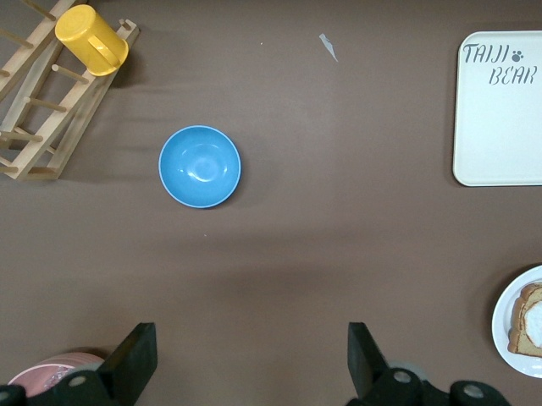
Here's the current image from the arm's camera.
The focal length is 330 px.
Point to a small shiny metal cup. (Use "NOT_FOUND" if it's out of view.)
NOT_FOUND
Estimate the distance from the camera to the blue bowl. Reply in plain English. (Use "NOT_FOUND" if it's out of view.)
I'd say 22.6 in.
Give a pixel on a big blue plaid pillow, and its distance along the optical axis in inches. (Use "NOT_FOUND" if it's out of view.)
NOT_FOUND
What's the camera depth reading for the point at <26, 268>? Reply in plain English.
The camera is 23.8 in from the point at <26, 268>.
